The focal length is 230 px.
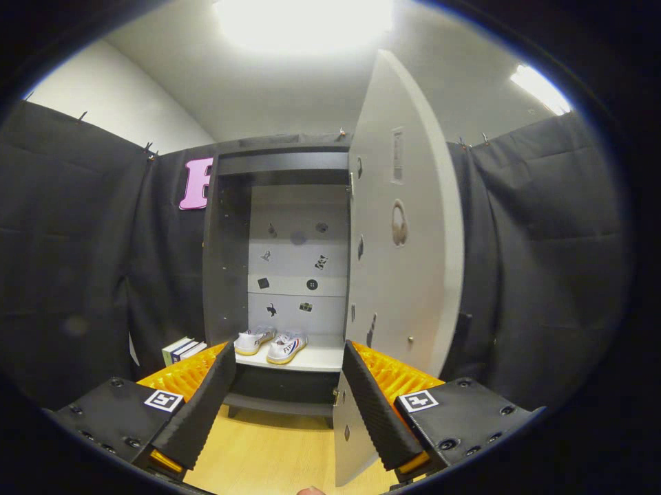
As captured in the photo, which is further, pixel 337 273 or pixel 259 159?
pixel 337 273

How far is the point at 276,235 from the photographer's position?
762 mm

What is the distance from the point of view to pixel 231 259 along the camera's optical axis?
2.029 ft

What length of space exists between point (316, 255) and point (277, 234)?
16.0 cm

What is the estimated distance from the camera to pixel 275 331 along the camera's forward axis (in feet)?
2.324

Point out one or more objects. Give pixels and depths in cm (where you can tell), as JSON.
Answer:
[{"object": "shoes", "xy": [270, 344]}, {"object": "shoe cabinet", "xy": [224, 261], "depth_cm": 58.1}]

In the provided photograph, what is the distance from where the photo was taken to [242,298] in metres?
0.687

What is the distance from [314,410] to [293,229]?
710 millimetres

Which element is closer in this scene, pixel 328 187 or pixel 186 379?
pixel 186 379

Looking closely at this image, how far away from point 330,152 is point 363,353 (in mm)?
569

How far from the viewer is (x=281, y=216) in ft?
2.526

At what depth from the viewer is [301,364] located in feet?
1.688

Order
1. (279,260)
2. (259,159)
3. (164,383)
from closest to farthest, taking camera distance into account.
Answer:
(164,383) < (259,159) < (279,260)

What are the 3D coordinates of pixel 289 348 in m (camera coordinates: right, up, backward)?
(-0.101, -0.311, -0.540)

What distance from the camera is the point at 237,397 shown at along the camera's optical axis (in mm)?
557

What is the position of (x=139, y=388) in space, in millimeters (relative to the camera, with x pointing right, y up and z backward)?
(-76, -68, -49)

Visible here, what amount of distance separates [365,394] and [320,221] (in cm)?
70.5

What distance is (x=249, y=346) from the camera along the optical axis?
1.758ft
